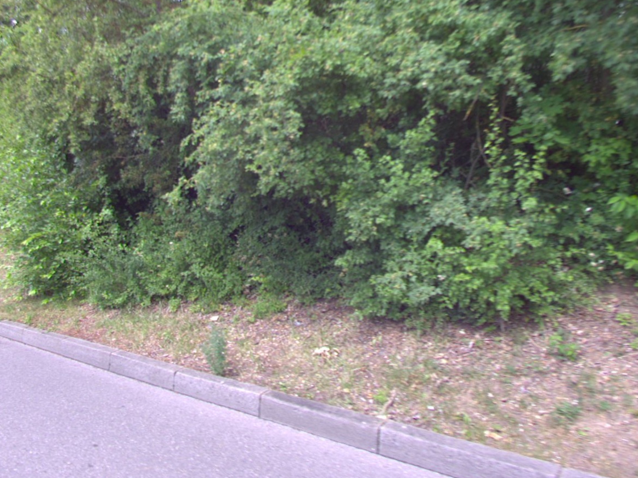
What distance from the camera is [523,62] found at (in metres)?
3.91

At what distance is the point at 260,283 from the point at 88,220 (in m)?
3.03

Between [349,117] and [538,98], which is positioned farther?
[349,117]

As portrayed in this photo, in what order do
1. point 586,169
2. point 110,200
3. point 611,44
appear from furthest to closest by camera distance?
point 110,200 → point 586,169 → point 611,44

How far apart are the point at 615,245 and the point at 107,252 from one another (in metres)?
5.28

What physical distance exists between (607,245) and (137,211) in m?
6.38

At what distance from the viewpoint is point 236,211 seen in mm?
6213

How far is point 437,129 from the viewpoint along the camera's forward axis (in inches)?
174

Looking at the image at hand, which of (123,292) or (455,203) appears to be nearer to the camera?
(455,203)

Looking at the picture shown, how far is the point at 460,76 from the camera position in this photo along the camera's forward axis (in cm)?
413

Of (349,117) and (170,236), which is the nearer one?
(349,117)

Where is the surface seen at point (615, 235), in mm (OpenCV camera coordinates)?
(2223, -27, 4353)

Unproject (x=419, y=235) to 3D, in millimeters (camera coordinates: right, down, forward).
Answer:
(814, -32, 4576)

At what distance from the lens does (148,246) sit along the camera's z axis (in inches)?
280

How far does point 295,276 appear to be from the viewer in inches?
230

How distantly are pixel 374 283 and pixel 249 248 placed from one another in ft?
5.91

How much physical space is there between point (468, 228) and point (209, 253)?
9.88ft

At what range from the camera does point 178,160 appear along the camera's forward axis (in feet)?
23.0

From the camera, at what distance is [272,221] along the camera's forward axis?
6371 millimetres

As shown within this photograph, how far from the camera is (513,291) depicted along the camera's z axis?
4354 mm

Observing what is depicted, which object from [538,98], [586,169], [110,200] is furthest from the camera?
[110,200]

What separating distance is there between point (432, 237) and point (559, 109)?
134 cm

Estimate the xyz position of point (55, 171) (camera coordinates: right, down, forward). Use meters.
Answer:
(-4.01, -1.00, 7.99)
